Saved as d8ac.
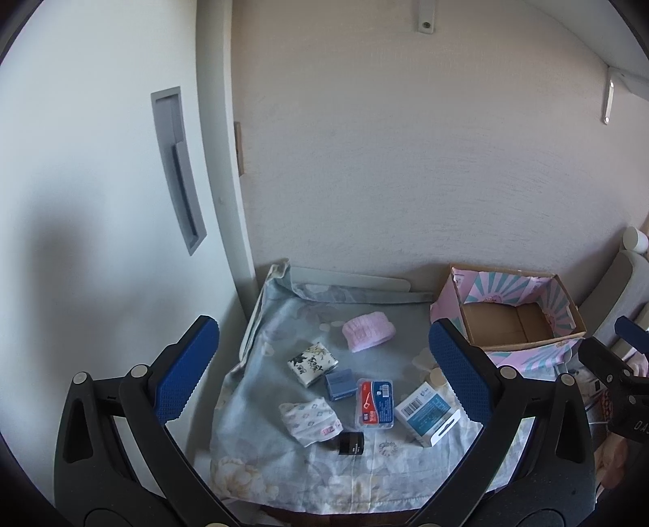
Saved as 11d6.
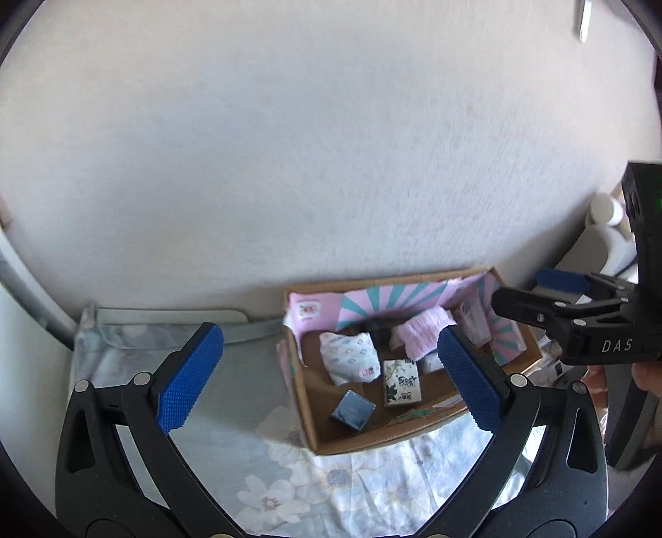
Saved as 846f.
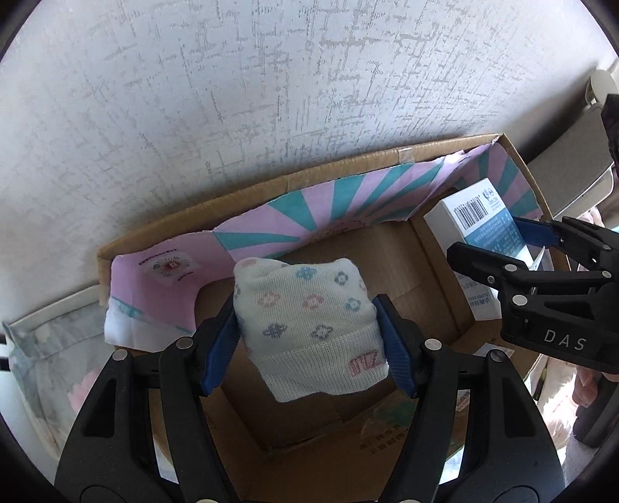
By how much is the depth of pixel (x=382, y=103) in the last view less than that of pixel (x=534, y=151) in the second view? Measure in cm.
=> 5.5 cm
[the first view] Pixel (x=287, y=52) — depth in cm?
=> 24.8 cm
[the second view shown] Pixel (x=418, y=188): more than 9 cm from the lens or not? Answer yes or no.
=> yes
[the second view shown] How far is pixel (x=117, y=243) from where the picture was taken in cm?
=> 17.7 cm
